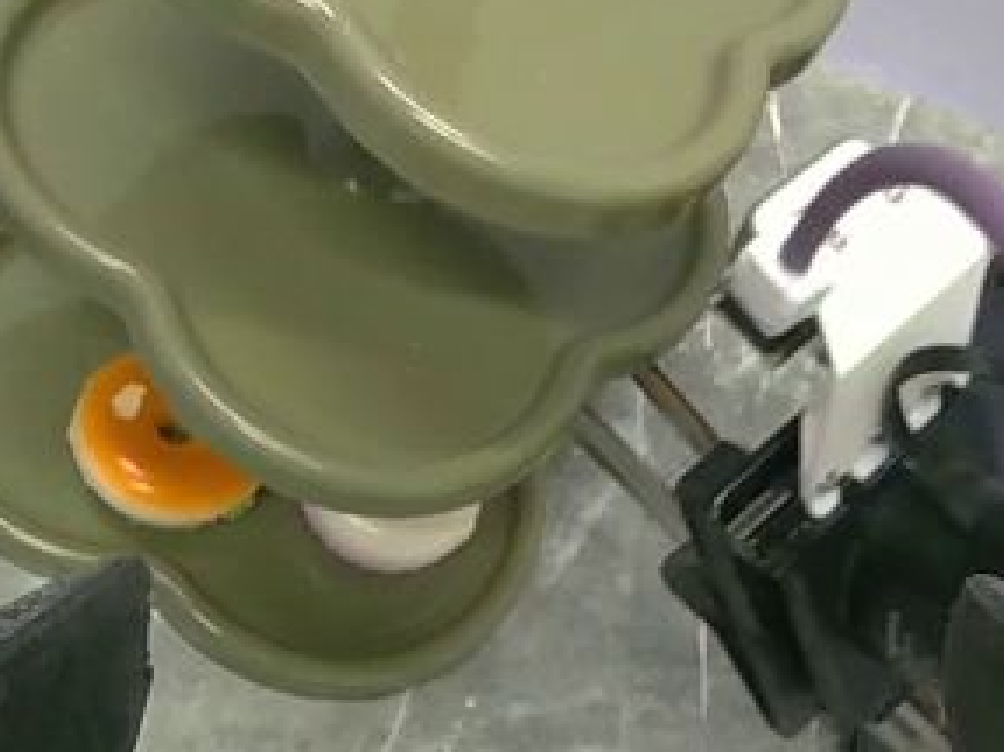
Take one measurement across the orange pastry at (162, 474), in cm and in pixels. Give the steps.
Physical size ≈ 6.3 cm
Edge pixels: (84, 392), (207, 522)
Size in the image = √((207 − 84)² + (522 − 392)²) = 179 px
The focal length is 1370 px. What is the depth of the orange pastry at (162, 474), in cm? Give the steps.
Distance from the camera = focal length × physical size / size in the image = 1370 × 6.3 / 179 = 48.2 cm
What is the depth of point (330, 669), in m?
0.50
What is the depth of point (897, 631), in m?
0.34
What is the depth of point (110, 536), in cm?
49.2
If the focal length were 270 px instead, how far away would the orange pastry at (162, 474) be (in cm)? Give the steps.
Distance from the camera = focal length × physical size / size in the image = 270 × 6.3 / 179 = 9.5 cm
